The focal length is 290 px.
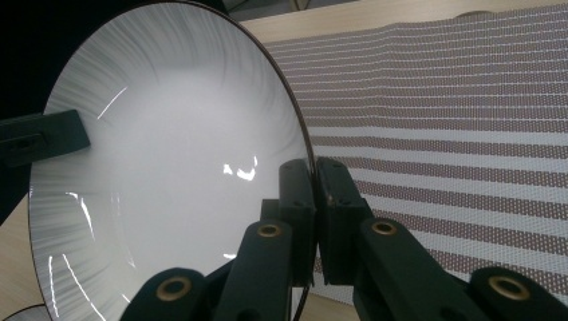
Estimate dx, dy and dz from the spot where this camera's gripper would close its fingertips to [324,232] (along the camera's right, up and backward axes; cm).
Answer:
(0.2, -1.3, 3.3)

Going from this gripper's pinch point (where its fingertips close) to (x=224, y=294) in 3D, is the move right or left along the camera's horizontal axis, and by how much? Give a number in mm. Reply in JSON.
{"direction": "left", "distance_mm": 19}

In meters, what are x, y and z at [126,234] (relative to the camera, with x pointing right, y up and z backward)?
(-0.099, -0.047, -0.184)

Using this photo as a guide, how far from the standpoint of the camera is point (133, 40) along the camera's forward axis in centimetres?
15.7

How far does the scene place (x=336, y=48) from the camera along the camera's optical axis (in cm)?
35.5

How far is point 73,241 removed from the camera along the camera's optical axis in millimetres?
182

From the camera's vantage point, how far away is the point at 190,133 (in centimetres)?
17.0

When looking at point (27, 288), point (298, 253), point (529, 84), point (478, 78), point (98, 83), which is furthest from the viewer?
point (27, 288)

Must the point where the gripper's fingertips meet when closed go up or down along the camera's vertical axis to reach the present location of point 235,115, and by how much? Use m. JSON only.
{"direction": "up", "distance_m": 0.031}

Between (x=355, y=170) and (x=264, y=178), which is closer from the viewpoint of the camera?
(x=264, y=178)

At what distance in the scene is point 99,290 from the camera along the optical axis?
0.174 metres

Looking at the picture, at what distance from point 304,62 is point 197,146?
23.8 centimetres

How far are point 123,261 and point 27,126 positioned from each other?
94 mm

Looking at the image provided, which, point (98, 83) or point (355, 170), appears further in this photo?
point (355, 170)

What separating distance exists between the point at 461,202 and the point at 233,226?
0.163m

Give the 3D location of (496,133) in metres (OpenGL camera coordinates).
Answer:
(0.167, 0.021, -0.227)

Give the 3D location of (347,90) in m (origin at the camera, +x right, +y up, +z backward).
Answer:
(0.068, 0.075, -0.310)

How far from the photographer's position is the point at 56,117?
164mm

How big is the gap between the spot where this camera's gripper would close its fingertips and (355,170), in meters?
0.149

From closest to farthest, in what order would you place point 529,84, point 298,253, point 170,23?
point 298,253, point 170,23, point 529,84

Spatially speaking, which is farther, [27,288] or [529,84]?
[27,288]

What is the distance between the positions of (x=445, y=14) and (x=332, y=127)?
18.9 centimetres

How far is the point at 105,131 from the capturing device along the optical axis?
0.181 metres

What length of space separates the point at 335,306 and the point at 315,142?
14.7 cm

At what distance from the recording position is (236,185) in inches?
6.36

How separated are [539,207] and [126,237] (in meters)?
0.268

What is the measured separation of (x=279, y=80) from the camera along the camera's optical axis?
0.129m
